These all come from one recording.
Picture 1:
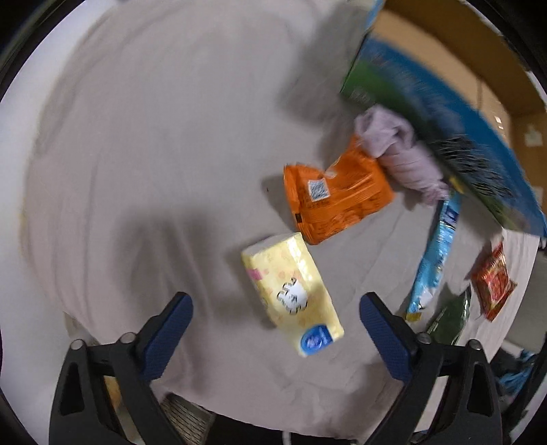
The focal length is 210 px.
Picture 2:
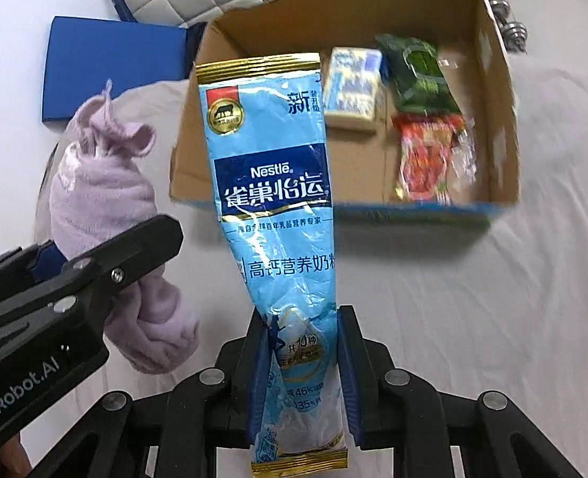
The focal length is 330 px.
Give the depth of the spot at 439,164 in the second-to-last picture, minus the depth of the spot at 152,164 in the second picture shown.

-281 mm.

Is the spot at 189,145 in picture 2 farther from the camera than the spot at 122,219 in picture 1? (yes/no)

Yes.

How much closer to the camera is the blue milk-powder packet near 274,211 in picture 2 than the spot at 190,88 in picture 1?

87 mm.

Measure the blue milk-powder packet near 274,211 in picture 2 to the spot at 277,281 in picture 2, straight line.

20 mm.

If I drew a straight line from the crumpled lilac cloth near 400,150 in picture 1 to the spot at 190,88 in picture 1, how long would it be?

219 mm.

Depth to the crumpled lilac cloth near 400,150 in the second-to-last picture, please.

153 mm.

